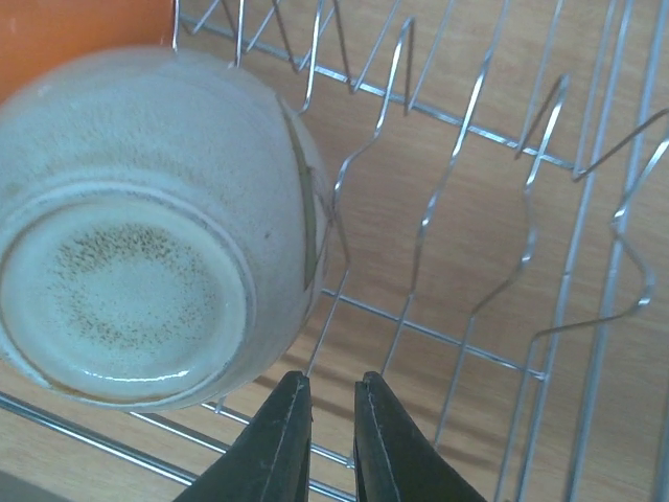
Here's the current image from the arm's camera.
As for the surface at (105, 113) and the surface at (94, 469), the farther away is the surface at (94, 469).
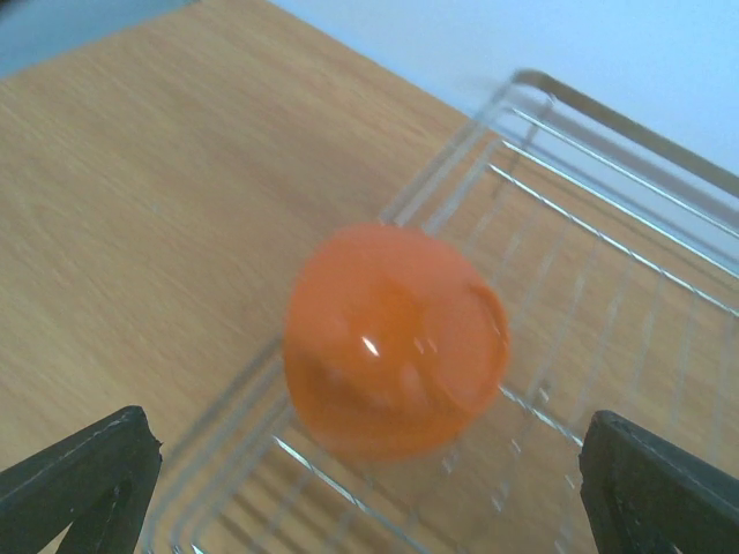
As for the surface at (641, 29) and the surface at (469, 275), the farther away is the surface at (641, 29).
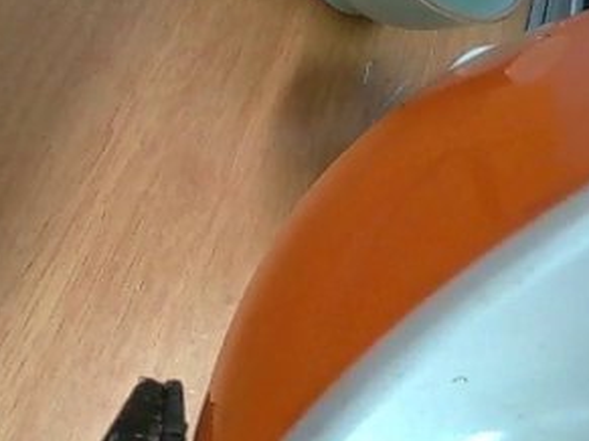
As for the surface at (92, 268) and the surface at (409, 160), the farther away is the surface at (92, 268).
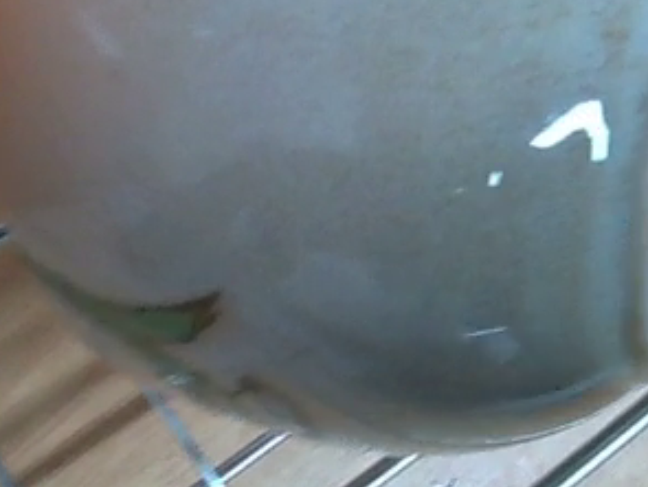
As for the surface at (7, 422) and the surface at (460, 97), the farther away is the surface at (7, 422).
